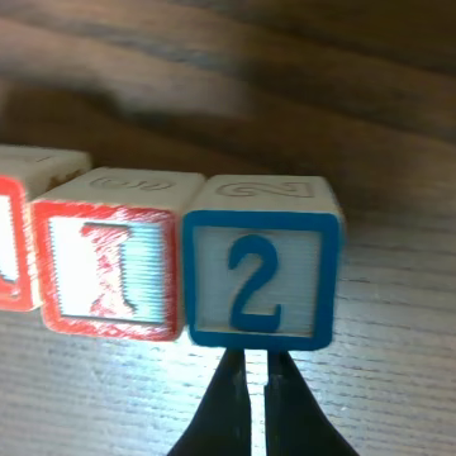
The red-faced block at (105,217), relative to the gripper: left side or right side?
Left, as far as I can tell.
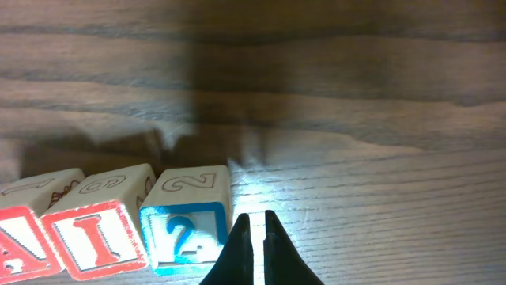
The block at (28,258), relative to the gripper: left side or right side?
Left, as far as I can tell.
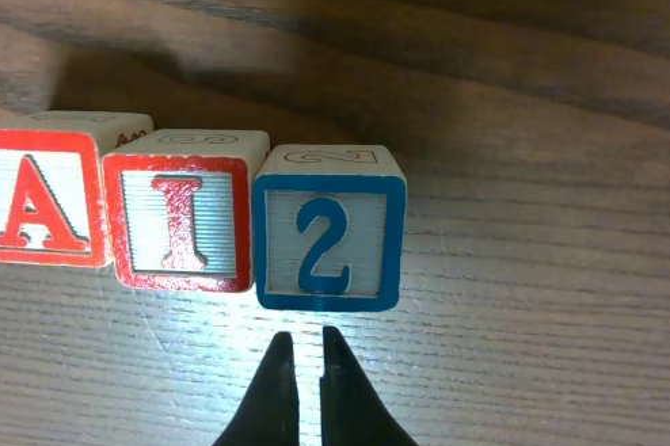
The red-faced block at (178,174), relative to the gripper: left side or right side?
Left, as far as I can tell.
